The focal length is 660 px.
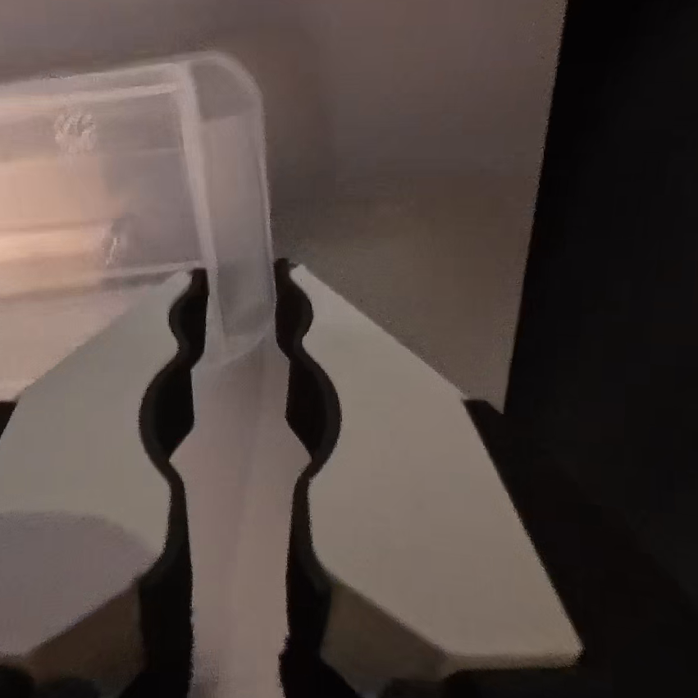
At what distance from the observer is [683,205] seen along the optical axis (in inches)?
7.15

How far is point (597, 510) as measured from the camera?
83 mm

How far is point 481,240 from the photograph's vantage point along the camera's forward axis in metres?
0.170

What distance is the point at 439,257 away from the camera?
0.170m

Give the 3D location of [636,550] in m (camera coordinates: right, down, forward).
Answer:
(0.030, 0.022, 0.079)

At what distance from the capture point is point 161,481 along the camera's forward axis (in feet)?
0.258

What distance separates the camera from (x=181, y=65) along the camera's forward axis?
0.136 m

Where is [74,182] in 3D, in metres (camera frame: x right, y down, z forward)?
(-0.064, -0.038, 0.142)

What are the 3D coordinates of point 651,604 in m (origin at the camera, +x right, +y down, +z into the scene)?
(0.030, 0.026, 0.074)

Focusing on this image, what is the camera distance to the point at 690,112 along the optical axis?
6.79 inches

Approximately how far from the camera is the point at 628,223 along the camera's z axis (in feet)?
0.597

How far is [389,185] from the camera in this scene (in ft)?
0.520
